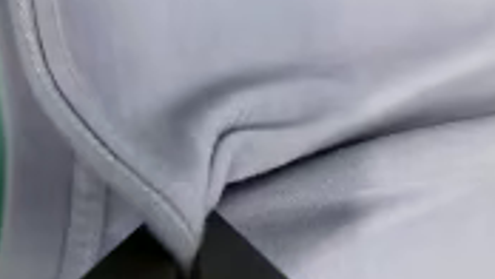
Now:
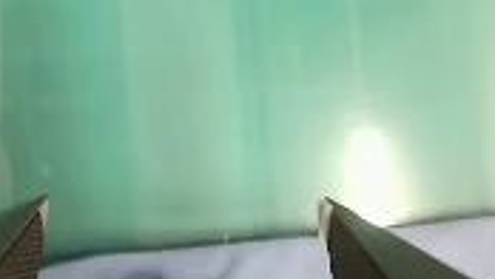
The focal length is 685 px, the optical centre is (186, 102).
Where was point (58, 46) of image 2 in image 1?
out of view
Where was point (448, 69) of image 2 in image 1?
out of view
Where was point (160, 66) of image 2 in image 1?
out of view
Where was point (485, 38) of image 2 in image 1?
out of view
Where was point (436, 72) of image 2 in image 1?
out of view
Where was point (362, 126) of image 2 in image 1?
out of view
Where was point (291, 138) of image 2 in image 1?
out of view
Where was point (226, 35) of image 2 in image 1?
out of view
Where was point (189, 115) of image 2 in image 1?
out of view
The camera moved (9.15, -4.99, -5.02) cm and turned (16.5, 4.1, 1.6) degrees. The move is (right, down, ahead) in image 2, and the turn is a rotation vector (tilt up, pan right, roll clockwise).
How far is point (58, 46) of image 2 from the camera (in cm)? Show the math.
Same point in image 1: out of view, so can't triangulate
Estimated depth ≈ 31.1 cm
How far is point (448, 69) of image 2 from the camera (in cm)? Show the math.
Same point in image 1: out of view, so can't triangulate
Estimated depth ≈ 40.9 cm
